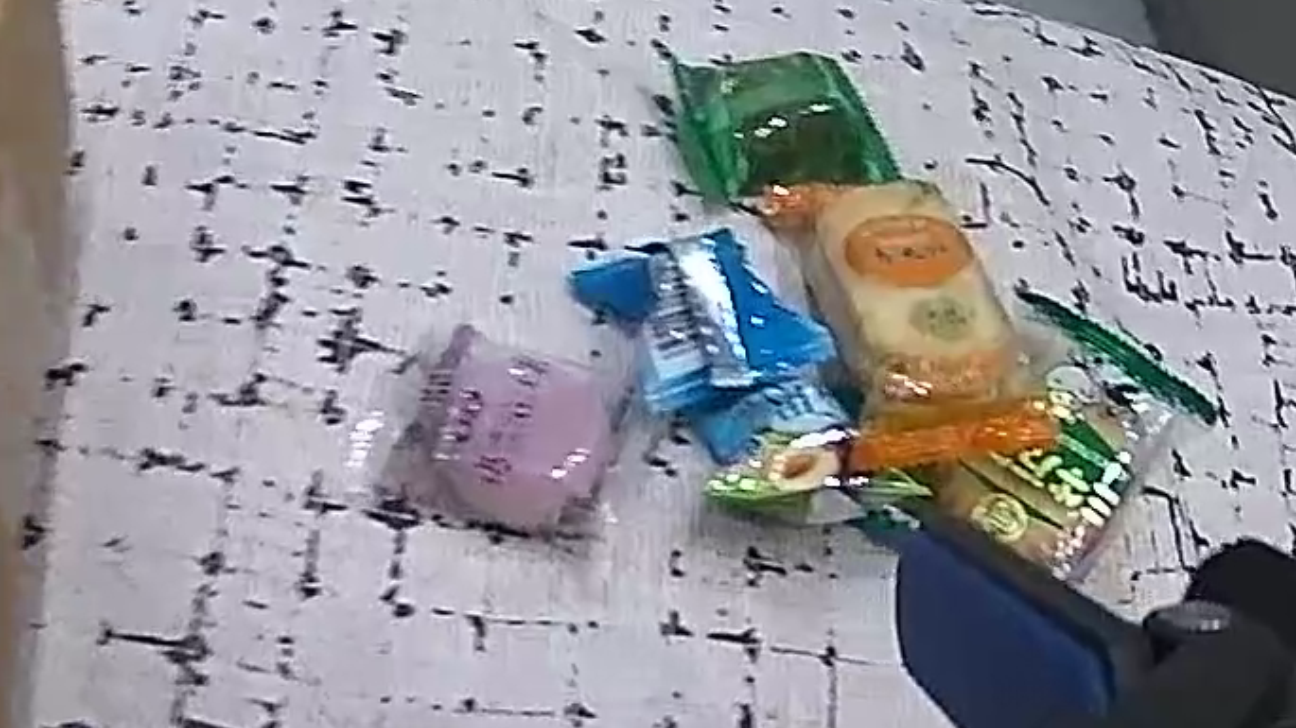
Question: To centre the orange-wrapped biscuit pack by extending the frame, which side should I extend, right or left?
A: left B: right
Answer: B

Question: Asked to hand over the left-hand one of the two as seen in the picture, which would you give, the orange-wrapped biscuit pack or the pink round snack?
A: the pink round snack B: the orange-wrapped biscuit pack
Answer: A

Question: From the viewpoint of someone looking back toward the camera, is the pink round snack right of the green packet @ 776,116?
A: no B: yes
Answer: B

